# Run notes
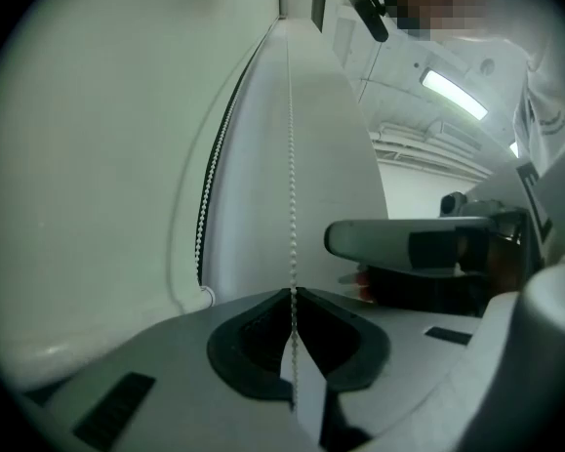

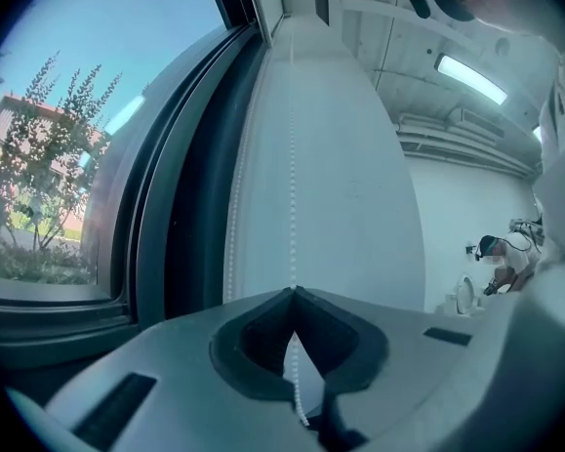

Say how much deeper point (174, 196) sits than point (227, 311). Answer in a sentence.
How much farther point (174, 196) is than point (227, 311) from the camera: 74 millimetres.

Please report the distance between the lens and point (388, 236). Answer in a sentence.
Along the camera's viewing axis, point (388, 236) is 134 millimetres out.

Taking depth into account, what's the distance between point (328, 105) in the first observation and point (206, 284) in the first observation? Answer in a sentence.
The distance separating point (328, 105) in the first observation and point (206, 284) in the first observation is roughly 321 millimetres.

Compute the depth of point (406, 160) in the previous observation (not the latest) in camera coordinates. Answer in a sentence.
The distance from the camera to point (406, 160) in the previous observation (not the latest) is 1684 millimetres.

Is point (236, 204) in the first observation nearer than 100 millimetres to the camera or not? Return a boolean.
False

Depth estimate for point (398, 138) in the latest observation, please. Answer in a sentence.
The camera sees point (398, 138) in the latest observation at a depth of 150 millimetres.

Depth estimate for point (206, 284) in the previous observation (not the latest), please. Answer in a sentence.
The distance between the lens and point (206, 284) in the previous observation (not the latest) is 155 millimetres.

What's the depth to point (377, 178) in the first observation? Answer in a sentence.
The z-distance from the camera to point (377, 178) in the first observation is 169 millimetres.

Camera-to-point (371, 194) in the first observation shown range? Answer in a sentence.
Judging by eye, point (371, 194) in the first observation shown is 165 millimetres from the camera.

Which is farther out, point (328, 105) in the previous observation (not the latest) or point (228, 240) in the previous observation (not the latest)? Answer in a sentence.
Comparing point (228, 240) in the previous observation (not the latest) and point (328, 105) in the previous observation (not the latest), the more distant object is point (328, 105) in the previous observation (not the latest).

